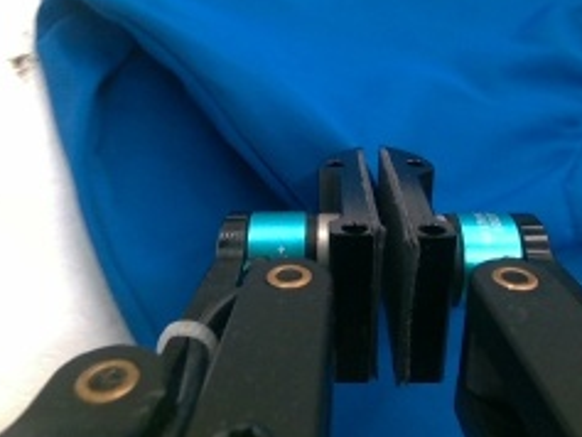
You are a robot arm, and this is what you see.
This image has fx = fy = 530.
I need to know which of pixel [448, 241] and pixel [23, 84] is farther from the camera.
pixel [23, 84]
Is it pixel [239, 119] or pixel [575, 8] that's closer to the camera?
pixel [239, 119]
depth from camera for the blue fabric at [440, 30]
(Unit: cm) Digits only. It may not be in the frame, in which case answer n/a.
17.0
